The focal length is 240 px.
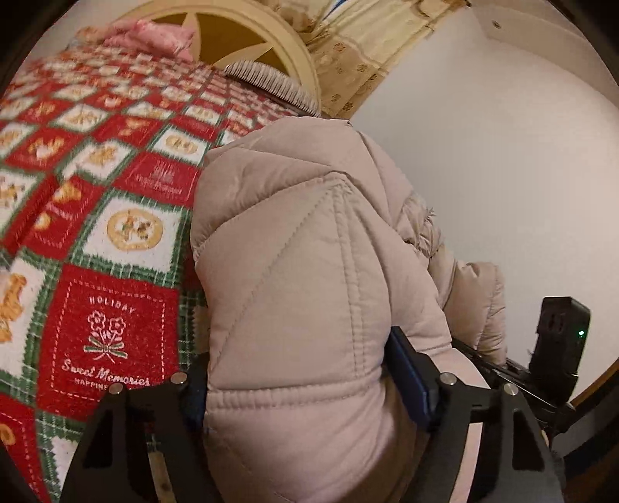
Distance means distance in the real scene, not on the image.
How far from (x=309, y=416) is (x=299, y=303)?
40mm

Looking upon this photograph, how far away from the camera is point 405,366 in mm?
84

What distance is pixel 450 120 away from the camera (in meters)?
1.298

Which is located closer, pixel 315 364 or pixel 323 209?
pixel 315 364

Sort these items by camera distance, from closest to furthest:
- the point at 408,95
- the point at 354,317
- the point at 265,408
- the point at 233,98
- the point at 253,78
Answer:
the point at 265,408, the point at 354,317, the point at 233,98, the point at 253,78, the point at 408,95

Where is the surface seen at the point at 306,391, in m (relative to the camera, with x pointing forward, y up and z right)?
(0.071, -0.042, -0.001)

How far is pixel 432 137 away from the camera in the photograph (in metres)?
1.424

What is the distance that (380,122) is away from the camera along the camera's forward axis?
1.694 m

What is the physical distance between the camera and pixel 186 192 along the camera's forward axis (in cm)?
22.2

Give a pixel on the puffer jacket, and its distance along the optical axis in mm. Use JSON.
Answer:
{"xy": [310, 271], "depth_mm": 87}

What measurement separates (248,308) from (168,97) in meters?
0.566

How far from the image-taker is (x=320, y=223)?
9.4cm

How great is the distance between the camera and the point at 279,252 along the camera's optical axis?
0.293ft

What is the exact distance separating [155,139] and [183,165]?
3.11 inches

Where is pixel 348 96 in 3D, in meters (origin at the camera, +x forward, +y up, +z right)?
(1.430, 1.261, 0.279)

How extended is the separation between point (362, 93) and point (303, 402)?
1974 mm

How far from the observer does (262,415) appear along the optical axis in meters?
0.065

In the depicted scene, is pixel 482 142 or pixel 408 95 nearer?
pixel 482 142
